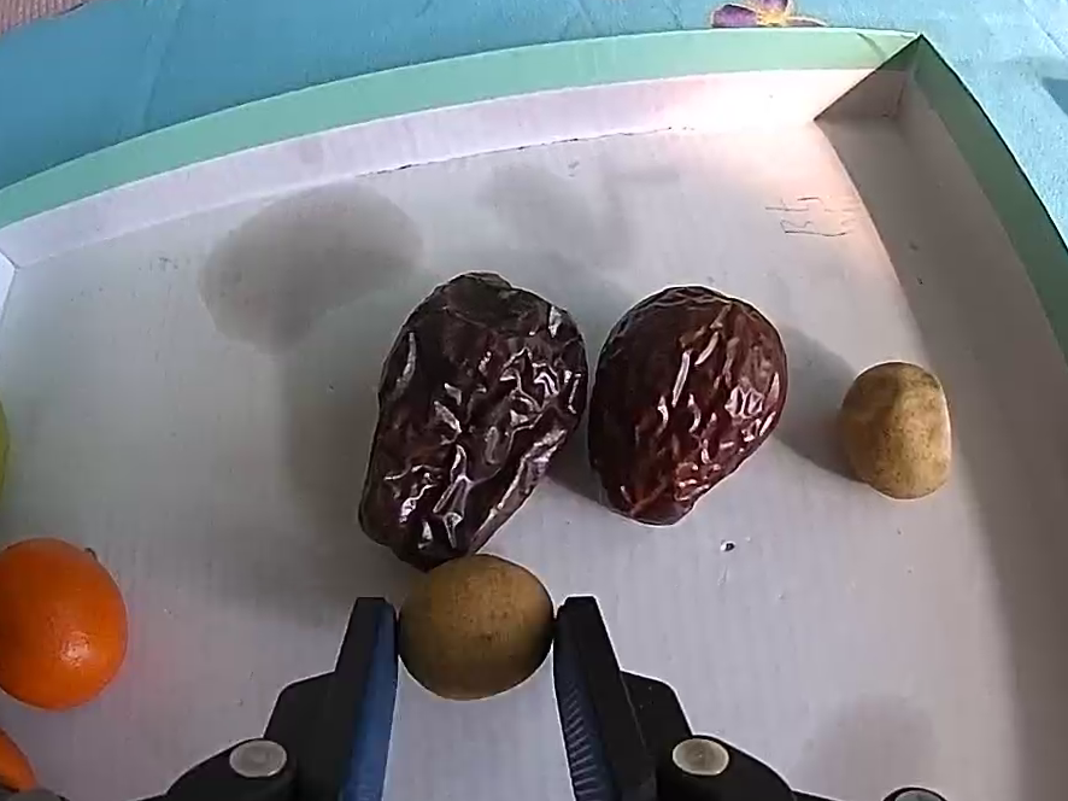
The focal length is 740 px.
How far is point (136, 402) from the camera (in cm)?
17.4
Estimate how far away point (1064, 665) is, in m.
0.11
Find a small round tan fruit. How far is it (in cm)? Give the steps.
Location: (476, 627)
Edge pixels: (477, 554), (477, 699)
Apparent size = 699 - 554 = 145 px
Real size ≈ 2.4 cm
Depth = focal length × real size / apparent size = 740 × 2.4 / 145 = 12.2 cm
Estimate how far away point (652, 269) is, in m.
0.17
